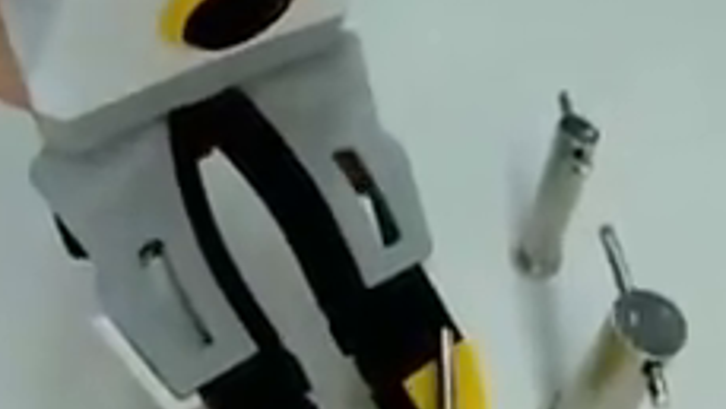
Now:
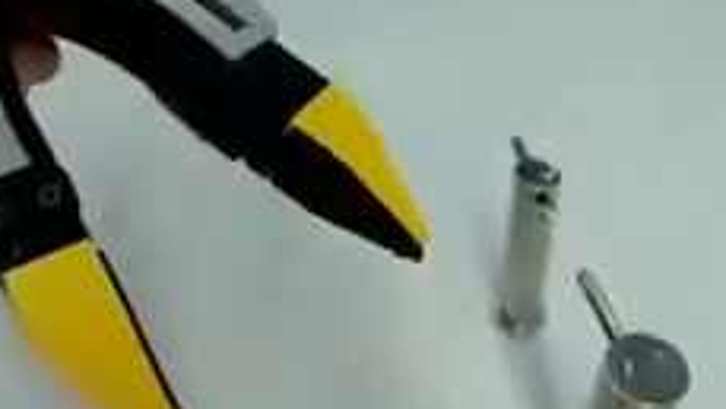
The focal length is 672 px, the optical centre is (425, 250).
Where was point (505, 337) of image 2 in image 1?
[521, 275]
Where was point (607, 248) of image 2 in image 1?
[633, 208]
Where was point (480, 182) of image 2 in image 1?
[524, 130]
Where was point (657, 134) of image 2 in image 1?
[694, 114]
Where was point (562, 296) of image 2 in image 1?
[581, 246]
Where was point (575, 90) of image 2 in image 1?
[624, 58]
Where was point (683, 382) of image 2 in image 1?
[680, 339]
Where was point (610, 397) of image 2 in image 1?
[611, 343]
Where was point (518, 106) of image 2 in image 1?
[570, 64]
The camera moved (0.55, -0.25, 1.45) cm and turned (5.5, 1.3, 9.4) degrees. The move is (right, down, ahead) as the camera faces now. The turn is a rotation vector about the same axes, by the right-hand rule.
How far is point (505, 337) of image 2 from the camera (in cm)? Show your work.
Same point in image 1: (521, 275)
Lens distortion: small
Without the rotation = (521, 275) rotated by (-5.5, -1.3, -9.4) degrees = (514, 325)
Shift in y = 325 - 337 = -12 px
Pixels from centre = 325 - 250 = 75 px
Depth = (focal length · move down - pixels from centre · move ahead) / shift = (672 · (-0.25) - 75 · 1.45) / (-12) = (-168 - 108.75) / (-12) = -276.75 / (-12) = 23.1 cm
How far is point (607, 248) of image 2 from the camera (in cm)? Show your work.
Same point in image 1: (633, 208)
Lens distortion: small
Without the rotation = (633, 208) rotated by (-5.5, -1.3, -9.4) degrees = (611, 241)
Shift in y = 241 - 248 = -7 px, too small to triangulate
Estimated depth ≈ 25.0 cm
